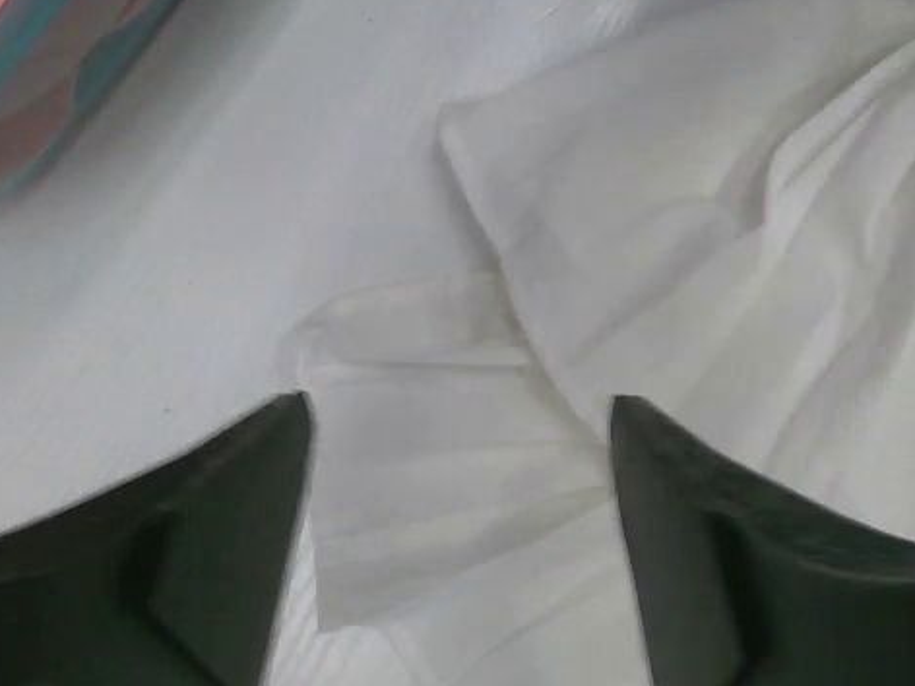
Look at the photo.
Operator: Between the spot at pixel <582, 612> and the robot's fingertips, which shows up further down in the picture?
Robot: The spot at pixel <582, 612>.
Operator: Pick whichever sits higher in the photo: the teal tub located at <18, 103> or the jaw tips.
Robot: The teal tub located at <18, 103>.
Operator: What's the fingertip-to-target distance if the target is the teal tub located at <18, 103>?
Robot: Approximately 14.8 cm.
